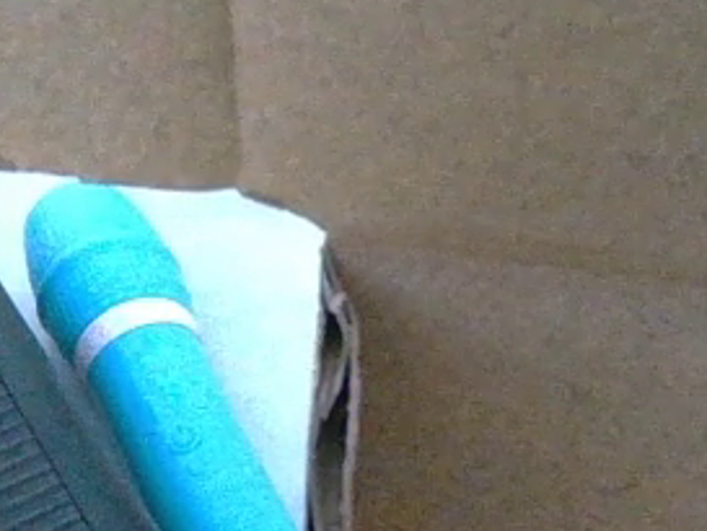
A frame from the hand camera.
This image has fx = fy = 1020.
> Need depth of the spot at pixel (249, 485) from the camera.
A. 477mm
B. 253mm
B.
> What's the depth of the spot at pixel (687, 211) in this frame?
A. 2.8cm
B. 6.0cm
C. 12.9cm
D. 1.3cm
B.
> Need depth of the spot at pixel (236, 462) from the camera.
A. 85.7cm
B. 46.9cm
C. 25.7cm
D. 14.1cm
C.
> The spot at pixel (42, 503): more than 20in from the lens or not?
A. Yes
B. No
B.
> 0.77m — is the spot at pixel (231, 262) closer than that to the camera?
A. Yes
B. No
A.
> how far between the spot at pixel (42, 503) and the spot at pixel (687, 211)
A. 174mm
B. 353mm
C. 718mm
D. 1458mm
A.
